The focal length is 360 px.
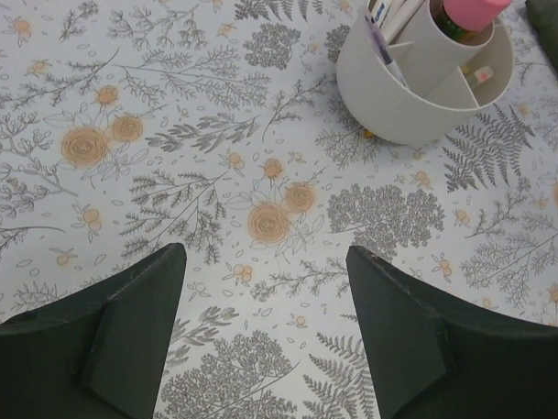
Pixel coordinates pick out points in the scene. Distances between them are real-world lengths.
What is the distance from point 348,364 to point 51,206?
29.5cm

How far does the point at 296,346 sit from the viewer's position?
1.043 ft

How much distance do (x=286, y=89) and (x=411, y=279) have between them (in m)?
0.314

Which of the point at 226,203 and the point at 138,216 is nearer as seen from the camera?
the point at 138,216

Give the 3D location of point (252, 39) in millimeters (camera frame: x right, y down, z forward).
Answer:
(-29, -185, 388)

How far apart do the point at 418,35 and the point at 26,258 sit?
373mm

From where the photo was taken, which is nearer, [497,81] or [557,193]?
[497,81]

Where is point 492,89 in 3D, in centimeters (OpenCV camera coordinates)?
(19.6, -11.0, 33.2)

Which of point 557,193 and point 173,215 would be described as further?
point 557,193

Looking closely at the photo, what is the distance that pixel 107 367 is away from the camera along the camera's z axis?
0.081 m

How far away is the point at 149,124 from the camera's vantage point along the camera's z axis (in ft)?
1.110

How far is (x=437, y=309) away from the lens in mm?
83

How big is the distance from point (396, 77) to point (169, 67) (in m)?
0.218

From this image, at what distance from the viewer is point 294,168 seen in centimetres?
36.1

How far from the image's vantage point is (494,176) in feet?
1.362

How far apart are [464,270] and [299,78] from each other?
0.266 m

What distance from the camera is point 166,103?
0.347m

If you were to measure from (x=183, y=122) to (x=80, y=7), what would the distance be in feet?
0.528

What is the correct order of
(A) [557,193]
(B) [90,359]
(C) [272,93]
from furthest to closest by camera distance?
(A) [557,193] → (C) [272,93] → (B) [90,359]

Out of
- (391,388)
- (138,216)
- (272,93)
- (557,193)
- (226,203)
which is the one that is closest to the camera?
(391,388)

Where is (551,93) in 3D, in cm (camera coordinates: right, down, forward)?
(35.2, -14.9, 47.0)

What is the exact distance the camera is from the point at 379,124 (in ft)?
1.138

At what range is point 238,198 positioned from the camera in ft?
1.115
